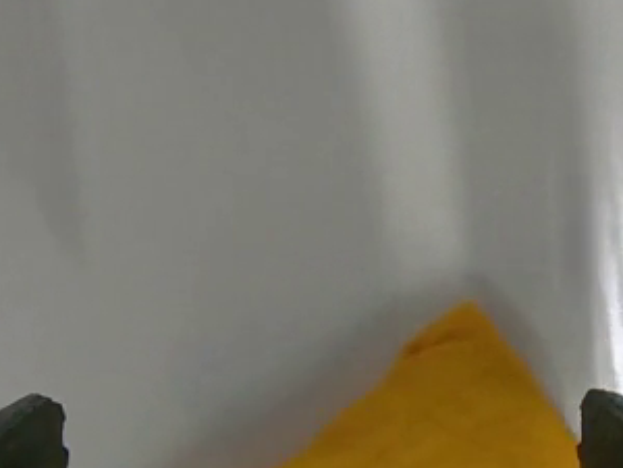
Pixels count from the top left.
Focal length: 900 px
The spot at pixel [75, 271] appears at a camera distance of 16.8 centimeters.
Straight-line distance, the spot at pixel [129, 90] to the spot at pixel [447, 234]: 6.2 centimeters.
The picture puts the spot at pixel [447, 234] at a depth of 16.1 centimeters.
